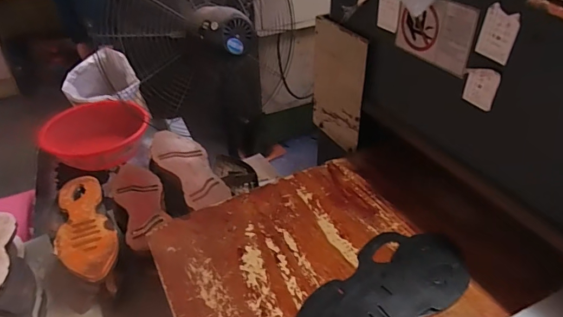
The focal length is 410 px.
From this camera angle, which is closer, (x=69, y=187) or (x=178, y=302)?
(x=178, y=302)

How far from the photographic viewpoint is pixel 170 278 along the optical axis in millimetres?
618

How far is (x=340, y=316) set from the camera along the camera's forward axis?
543 mm

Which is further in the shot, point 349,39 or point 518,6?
point 349,39

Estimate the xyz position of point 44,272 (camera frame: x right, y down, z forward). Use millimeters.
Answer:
(-505, 244, 875)

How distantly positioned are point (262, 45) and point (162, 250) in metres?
1.458

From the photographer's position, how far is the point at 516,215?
598 millimetres

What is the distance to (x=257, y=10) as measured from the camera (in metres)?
1.746

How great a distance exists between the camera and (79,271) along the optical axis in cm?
70.1

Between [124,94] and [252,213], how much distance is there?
1.410 metres

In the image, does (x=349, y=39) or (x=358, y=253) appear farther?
(x=349, y=39)

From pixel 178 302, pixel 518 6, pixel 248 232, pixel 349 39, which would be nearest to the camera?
pixel 518 6

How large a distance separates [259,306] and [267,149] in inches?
66.48

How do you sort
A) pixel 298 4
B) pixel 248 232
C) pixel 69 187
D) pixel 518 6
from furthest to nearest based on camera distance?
pixel 298 4, pixel 69 187, pixel 248 232, pixel 518 6

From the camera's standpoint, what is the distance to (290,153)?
223.2cm

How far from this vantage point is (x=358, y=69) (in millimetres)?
783

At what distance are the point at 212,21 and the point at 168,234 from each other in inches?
25.12

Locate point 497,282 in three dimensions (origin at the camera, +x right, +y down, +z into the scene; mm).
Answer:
(344, 197, 640)

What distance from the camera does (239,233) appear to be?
2.228ft

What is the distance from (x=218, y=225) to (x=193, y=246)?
0.182 feet

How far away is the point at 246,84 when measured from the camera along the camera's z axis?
131.5 cm

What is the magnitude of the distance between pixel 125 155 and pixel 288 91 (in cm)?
86.8

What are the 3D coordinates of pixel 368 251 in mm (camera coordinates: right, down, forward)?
(138, 148, 644)
